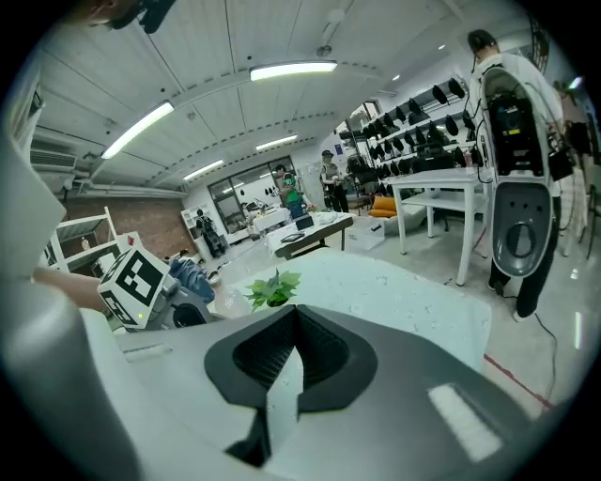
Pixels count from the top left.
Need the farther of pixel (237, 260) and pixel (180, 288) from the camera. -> pixel (237, 260)
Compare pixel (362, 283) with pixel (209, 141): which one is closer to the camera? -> pixel (362, 283)
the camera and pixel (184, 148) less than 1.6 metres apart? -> no
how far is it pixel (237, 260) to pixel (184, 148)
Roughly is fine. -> 2.9 metres
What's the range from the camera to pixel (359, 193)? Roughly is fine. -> 3.4 metres
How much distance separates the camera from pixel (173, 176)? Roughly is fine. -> 3.0 metres
